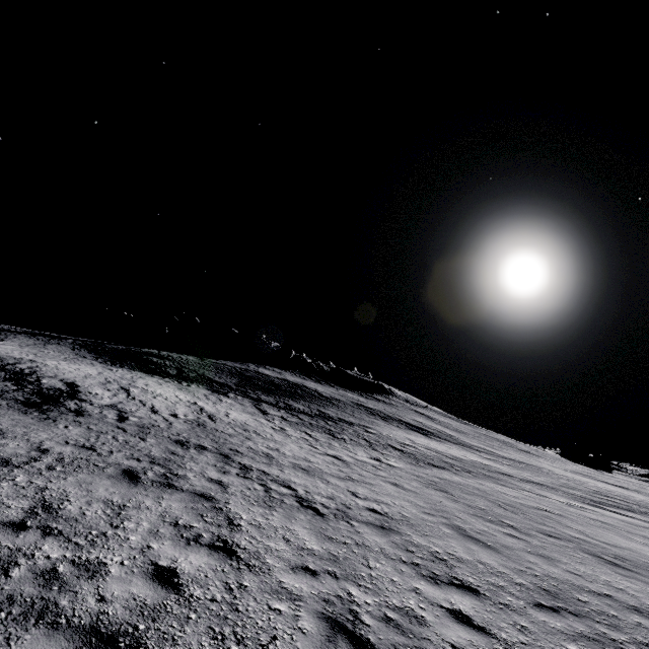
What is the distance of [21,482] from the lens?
19.0ft

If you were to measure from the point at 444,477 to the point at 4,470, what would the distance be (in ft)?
55.6

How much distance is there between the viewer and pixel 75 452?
7.97m

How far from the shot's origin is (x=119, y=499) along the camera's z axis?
5953mm

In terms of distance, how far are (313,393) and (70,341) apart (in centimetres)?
2977

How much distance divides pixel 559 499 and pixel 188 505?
21.2 m

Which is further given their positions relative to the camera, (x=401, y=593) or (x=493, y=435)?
(x=493, y=435)

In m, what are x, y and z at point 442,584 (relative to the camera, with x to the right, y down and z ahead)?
(1.98, 4.36, 5.44)

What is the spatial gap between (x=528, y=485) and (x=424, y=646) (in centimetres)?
2223

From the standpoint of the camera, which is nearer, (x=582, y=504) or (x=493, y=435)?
(x=582, y=504)

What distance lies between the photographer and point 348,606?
4.29m

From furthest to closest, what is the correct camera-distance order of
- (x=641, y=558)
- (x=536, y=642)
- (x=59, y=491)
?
(x=641, y=558), (x=59, y=491), (x=536, y=642)

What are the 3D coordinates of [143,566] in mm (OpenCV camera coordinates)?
(-2342, 3130, 4199)

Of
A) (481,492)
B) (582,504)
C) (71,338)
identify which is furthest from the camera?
(71,338)

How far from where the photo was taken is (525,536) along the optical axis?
927 cm

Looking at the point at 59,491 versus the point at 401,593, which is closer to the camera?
the point at 401,593

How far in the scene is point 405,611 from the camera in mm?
4449

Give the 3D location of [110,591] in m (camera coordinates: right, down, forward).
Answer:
(-2.40, 2.99, 3.63)

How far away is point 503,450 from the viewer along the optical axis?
4691 centimetres

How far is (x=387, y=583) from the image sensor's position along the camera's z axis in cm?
509

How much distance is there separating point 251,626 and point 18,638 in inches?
82.7

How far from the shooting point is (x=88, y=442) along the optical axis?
905 cm

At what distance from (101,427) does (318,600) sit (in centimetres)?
1021
